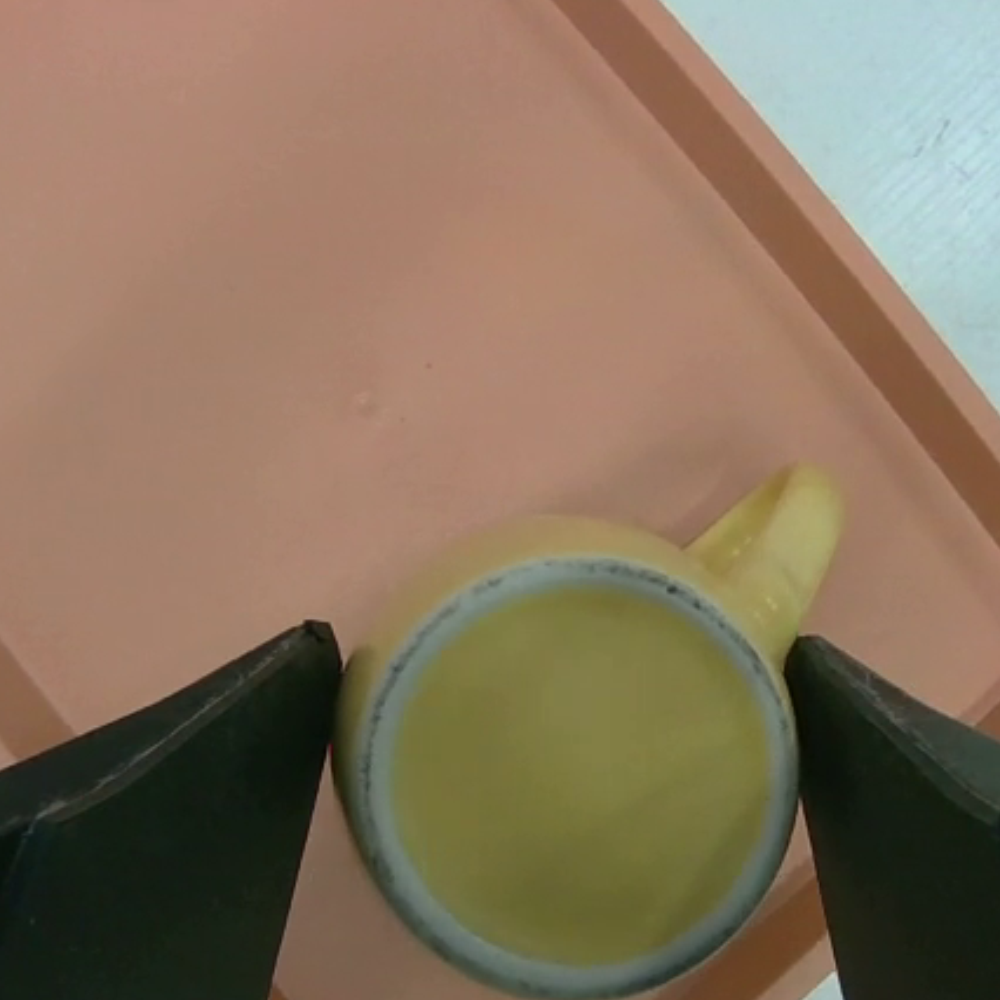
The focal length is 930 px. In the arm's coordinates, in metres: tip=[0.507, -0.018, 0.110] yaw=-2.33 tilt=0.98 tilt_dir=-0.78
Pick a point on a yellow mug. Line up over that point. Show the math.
Yellow mug: pixel (569, 766)
Spot straight below the gripper: (555, 654)
Error right in the picture ≈ 0.002 m
Error up in the picture ≈ -0.013 m
Picture right, in the arm's axes = (cos(yaw), sin(yaw)) = (cos(-2.33), sin(-2.33)) = (-0.688, -0.725)
Picture up, in the arm's axes = (-sin(yaw), cos(yaw)) = (0.725, -0.688)
Move = error right × picture right + error up × picture up = 0.002 × (-0.688, -0.725) + (-0.013) × (0.725, -0.688) = (-0.011, 0.007) m
New position = tip + move = (0.507, -0.018) + (-0.011, 0.007) = (0.496, -0.011) m
Distance to move = √((-0.011)² + 0.007²) = 0.013 m
Lined up already (within 0.02 m)? 0.013 < 0.02, so yes
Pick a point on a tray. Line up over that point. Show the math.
Tray: pixel (254, 285)
Spot straight below the gripper: (555, 654)
Error right in the picture ≈ -0.078 m
Error up in the picture ≈ 0.090 m
Picture right, in the arm's axes = (cos(yaw), sin(yaw)) = (cos(-2.33), sin(-2.33)) = (-0.688, -0.725)
Picture up, in the arm's axes = (-sin(yaw), cos(yaw)) = (0.725, -0.688)
Move = error right × picture right + error up × picture up = -0.078 × (-0.688, -0.725) + 0.090 × (0.725, -0.688) = (0.119, -0.005) m
New position = tip + move = (0.507, -0.018) + (0.119, -0.005) = (0.626, -0.023) m
Distance to move = √(0.119² + (-0.005)²) = 0.119 m
Lined up already (within 0.02 m)? 0.119 ≥ 0.02, so no
